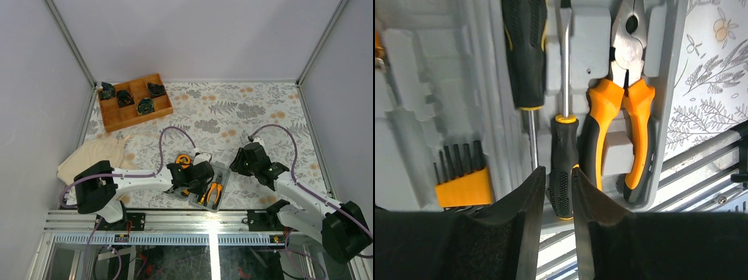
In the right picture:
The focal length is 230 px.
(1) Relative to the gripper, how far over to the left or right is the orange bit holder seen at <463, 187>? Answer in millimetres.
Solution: Left by 67 millimetres
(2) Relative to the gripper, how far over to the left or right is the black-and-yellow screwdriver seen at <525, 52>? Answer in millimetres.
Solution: Left by 17 millimetres
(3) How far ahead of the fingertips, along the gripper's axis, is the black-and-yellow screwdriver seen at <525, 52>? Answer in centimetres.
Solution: About 3.9 centimetres
